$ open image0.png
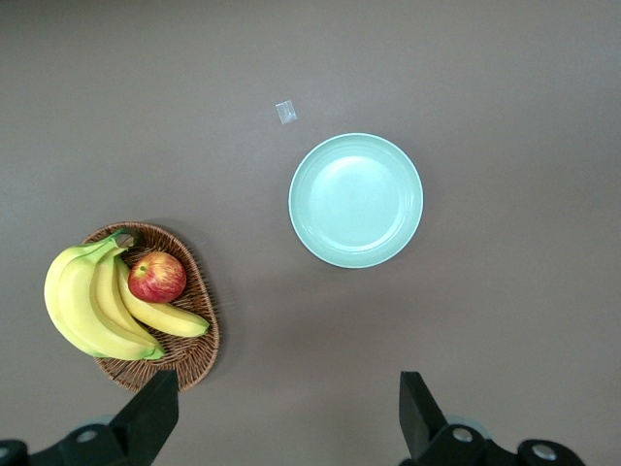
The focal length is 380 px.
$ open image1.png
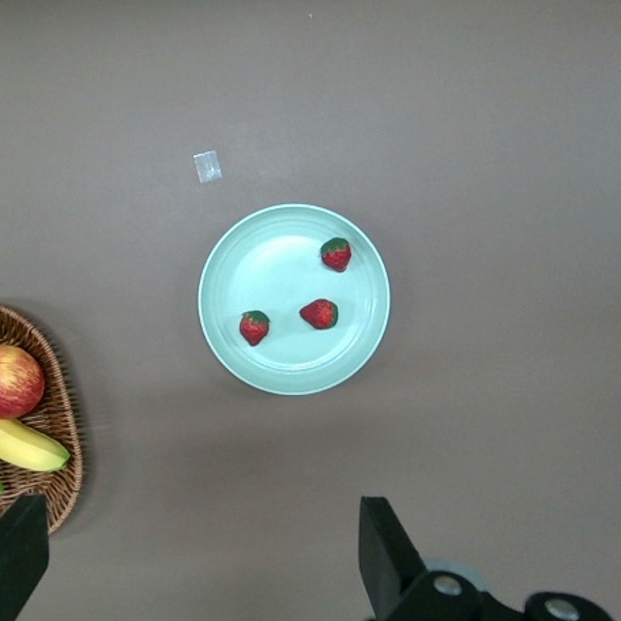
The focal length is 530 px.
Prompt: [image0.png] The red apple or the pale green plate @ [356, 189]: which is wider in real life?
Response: pale green plate

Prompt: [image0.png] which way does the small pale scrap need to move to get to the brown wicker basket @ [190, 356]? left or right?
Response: left

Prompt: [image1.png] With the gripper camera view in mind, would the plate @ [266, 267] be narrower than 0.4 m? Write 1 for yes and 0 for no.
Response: 1

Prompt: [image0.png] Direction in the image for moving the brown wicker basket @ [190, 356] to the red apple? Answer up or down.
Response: up

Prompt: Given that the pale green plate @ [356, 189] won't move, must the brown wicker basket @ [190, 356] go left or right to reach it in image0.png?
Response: right

